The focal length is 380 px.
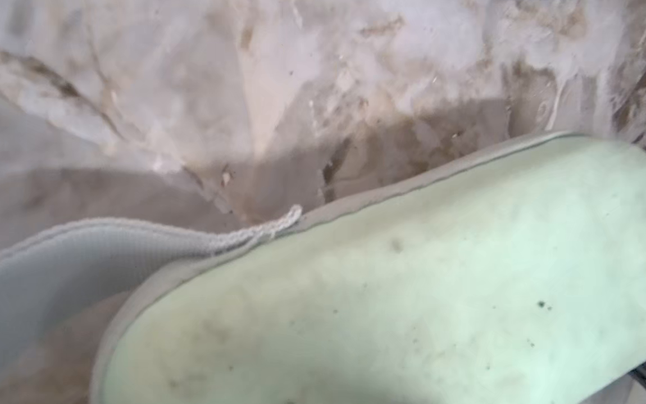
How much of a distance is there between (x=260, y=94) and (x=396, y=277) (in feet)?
0.202

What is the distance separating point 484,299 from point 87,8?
0.116 meters

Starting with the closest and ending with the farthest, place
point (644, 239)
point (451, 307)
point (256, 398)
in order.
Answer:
point (256, 398), point (451, 307), point (644, 239)

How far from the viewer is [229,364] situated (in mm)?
68

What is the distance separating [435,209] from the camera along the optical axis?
9.5 cm

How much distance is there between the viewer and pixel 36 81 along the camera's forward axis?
0.084m

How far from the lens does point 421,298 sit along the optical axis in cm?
8.7

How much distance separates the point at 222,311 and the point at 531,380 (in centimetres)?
8.8

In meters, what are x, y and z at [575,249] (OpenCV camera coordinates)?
(0.071, 0.013, 0.114)

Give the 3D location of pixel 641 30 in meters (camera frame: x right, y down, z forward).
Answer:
(0.152, -0.076, 0.208)

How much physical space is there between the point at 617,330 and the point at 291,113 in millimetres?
118

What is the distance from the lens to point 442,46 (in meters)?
0.145

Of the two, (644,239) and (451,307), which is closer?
(451,307)

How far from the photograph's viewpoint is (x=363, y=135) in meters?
0.128

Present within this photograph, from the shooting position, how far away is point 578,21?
18.3 centimetres

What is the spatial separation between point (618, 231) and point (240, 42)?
12.3 centimetres

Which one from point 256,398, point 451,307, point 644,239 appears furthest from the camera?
point 644,239

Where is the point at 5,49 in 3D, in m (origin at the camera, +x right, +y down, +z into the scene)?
(-0.070, -0.031, 0.081)

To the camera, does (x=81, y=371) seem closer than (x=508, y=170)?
Yes

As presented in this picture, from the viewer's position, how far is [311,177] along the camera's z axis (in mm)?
119

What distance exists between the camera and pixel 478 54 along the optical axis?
154 millimetres

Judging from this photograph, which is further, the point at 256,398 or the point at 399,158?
the point at 399,158

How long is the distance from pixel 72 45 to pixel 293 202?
0.066 meters
